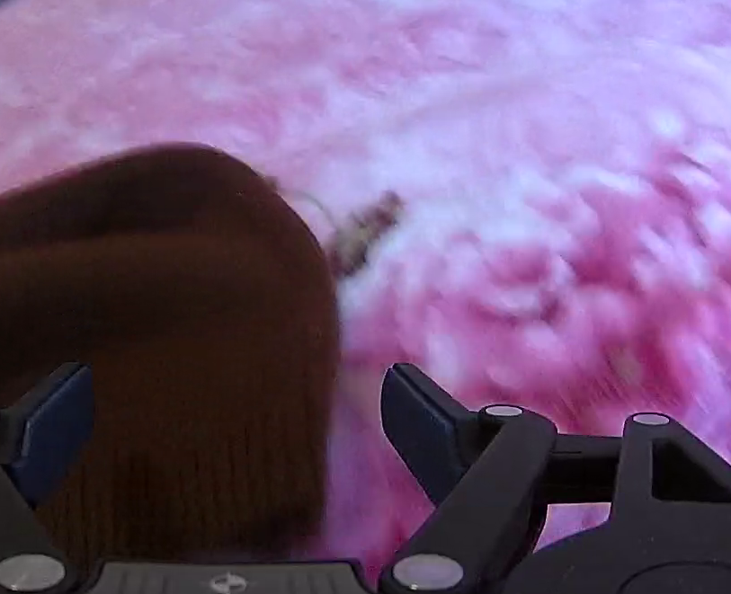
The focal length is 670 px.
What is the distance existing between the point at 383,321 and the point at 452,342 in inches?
1.01

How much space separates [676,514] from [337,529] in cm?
10.5

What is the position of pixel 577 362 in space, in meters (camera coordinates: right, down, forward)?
(0.064, 0.020, 0.196)

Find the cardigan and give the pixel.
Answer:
(56, 297)

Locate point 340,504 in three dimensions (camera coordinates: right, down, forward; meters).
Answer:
(-0.005, 0.052, 0.165)

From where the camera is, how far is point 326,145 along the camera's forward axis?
0.324 metres

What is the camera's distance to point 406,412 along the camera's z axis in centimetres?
12.3

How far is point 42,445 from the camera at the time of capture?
98 mm

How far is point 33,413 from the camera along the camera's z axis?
99 millimetres

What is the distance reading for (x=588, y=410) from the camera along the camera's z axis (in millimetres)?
185

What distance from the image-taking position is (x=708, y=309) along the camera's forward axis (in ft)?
0.639

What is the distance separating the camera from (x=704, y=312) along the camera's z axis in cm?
19.5

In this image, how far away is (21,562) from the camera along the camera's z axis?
0.057 meters

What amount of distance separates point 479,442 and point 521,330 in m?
0.109
